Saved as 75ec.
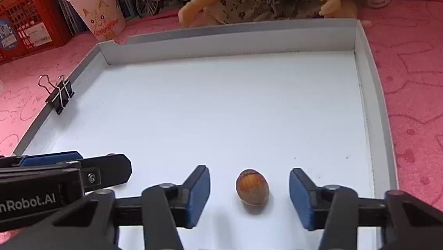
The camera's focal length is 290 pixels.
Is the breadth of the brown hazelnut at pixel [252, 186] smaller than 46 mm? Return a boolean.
True
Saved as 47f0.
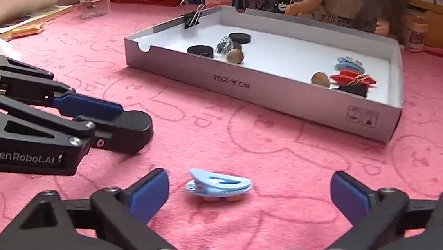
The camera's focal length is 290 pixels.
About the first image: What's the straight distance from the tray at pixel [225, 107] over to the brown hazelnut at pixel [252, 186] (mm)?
92 mm
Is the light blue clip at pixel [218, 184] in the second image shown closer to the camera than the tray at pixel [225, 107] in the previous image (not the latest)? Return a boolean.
True
